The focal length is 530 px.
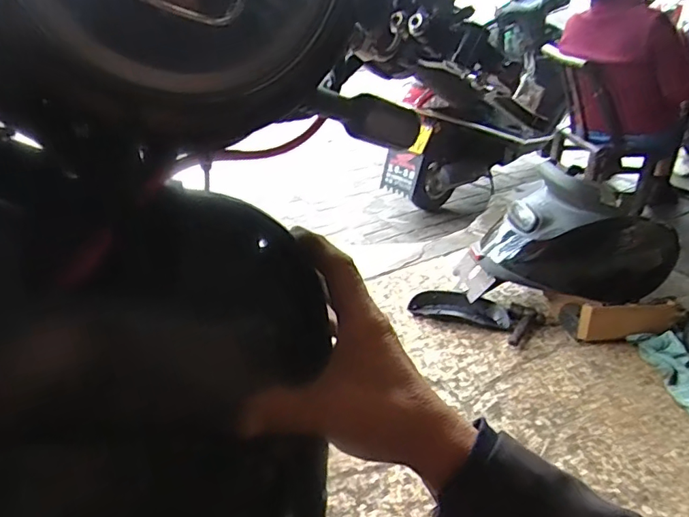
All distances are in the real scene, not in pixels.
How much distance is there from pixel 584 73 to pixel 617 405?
1.392 meters

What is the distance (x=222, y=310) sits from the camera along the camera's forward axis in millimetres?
293

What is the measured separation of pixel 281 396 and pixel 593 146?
2.512 meters

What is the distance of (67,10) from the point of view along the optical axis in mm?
178

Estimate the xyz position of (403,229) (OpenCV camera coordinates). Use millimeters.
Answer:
(331, -163, 2960)

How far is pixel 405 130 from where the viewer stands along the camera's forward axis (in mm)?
325

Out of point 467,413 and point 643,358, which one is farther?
point 643,358

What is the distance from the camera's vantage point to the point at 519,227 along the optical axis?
1770 millimetres

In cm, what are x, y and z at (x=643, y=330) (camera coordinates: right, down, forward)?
(98.3, 23.7, 173.6)

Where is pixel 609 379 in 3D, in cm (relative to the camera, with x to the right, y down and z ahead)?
(77.4, 35.6, 154.2)

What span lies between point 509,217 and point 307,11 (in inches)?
68.08

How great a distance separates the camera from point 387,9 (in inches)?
15.47

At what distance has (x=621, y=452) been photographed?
50.47 inches

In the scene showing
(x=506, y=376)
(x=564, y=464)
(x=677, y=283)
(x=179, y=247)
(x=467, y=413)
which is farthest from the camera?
(x=677, y=283)

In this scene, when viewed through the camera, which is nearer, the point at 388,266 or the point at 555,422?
the point at 555,422

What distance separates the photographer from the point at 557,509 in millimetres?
279

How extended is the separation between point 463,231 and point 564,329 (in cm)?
75.9

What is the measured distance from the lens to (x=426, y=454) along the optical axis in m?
0.294

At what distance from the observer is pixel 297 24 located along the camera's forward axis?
21.3 centimetres

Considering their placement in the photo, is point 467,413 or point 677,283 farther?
point 677,283

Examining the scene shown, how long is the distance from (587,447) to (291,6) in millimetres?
1355

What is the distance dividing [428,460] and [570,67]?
2327mm

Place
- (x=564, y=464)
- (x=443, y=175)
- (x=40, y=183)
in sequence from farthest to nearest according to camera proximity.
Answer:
(x=443, y=175)
(x=564, y=464)
(x=40, y=183)
